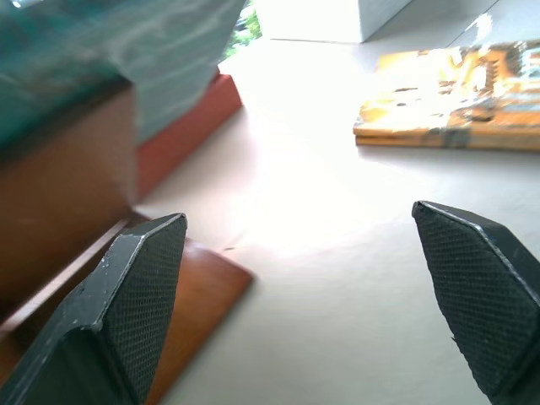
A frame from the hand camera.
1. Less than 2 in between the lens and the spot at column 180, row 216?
no
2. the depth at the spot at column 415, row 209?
Roughly 104 mm from the viewpoint.
